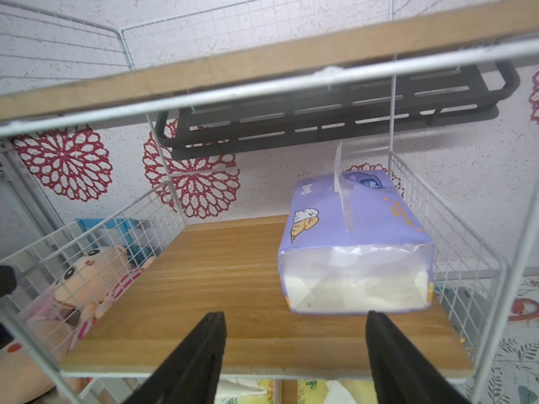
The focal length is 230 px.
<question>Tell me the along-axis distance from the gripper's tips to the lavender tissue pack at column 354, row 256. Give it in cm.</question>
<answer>5.4cm</answer>
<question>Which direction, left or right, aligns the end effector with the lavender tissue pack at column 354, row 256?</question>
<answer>right</answer>
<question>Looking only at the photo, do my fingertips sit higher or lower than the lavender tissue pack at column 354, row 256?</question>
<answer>lower</answer>
